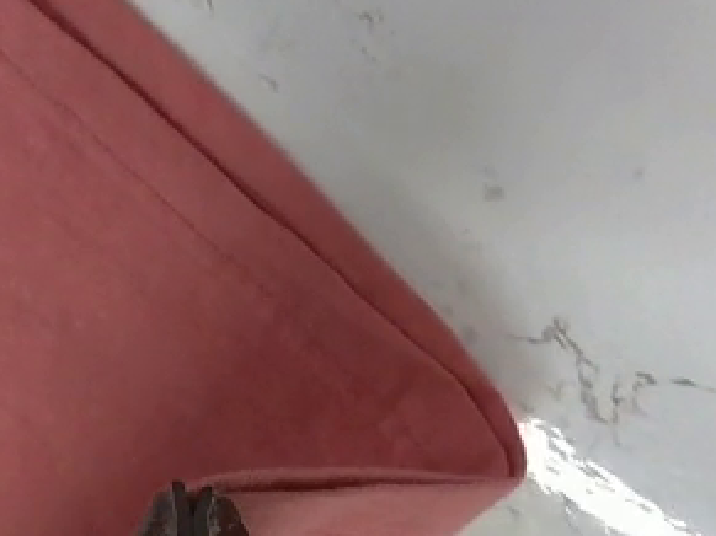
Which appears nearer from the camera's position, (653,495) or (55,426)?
(653,495)

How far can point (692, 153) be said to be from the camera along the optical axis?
0.592ft

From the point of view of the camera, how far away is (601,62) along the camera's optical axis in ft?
0.591

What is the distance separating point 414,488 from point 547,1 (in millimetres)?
97

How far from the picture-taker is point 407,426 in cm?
20.8

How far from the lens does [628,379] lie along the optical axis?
0.195 meters

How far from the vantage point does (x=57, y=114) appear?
0.698 ft

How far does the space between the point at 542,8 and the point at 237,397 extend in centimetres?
10.3

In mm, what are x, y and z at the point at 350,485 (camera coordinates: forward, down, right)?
(205, 47, -2)

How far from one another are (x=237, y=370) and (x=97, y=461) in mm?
52

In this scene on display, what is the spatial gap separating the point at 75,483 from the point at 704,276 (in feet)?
0.520

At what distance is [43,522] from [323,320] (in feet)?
0.356

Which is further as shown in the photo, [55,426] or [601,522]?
[55,426]

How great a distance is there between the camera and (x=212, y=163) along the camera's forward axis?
207 mm

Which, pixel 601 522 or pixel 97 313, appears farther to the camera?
pixel 97 313

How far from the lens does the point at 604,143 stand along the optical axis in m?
0.184

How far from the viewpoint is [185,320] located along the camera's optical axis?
0.219 metres

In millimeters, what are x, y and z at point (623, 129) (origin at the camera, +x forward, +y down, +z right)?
(183, -24, 46)

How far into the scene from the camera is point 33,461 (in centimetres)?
24.6

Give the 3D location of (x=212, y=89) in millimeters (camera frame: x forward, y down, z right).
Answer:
(201, -36, -30)

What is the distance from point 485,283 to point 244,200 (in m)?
0.053
